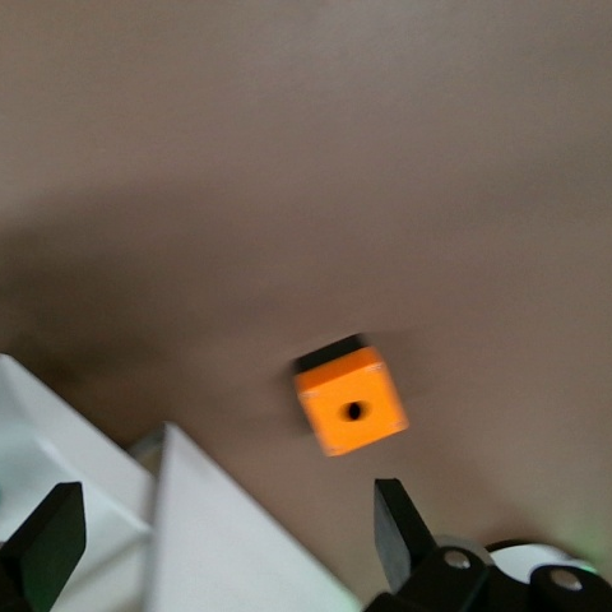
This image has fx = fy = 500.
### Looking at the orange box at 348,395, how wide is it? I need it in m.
0.080 meters

